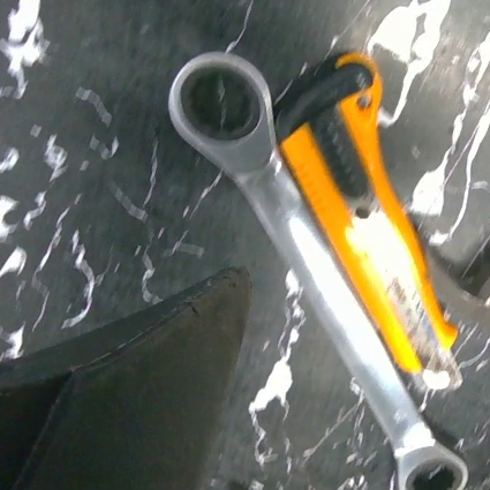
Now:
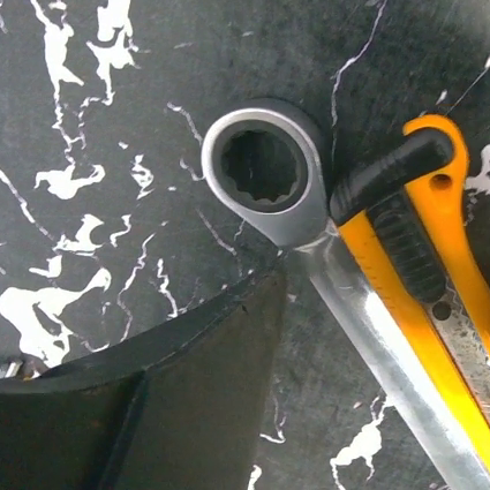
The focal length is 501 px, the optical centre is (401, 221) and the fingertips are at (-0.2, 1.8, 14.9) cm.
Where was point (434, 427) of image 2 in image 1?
[346, 342]
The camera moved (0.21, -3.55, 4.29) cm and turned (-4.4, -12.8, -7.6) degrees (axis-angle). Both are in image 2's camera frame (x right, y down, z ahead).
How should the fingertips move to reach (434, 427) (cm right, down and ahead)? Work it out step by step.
Same point in image 1: (346, 342)
Lens distortion: small
Corrected for the turn = (346, 342) rotated by (4.4, 12.8, 7.6) degrees = (445, 301)
Disparity in y = 301 - 427 = -126 px
Pixels from centre = 301 - 221 = 80 px
Depth = (focal length · move down - pixels from centre · move ahead) / disparity = (501 · (-3.55) - 80 · 4.29) / (-126) = (-1778.55 - 343.2) / (-126) = -2121.75 / (-126) = 16.8 cm
Right of the camera = (x - centre x) · depth / focal length = (434 - 401) · 16.8 / 501 = 1.1 cm
Down from the camera = (y - centre y) · depth / focal length = (427 - 221) · 16.8 / 501 = 6.9 cm
Offset = (right, down, depth) - fingertips = (1.1, 6.9, 16.8) - (-0.2, 1.8, 14.9) = (1.3, 5.1, 1.9) cm
Would the fingertips close on that exact spot? no
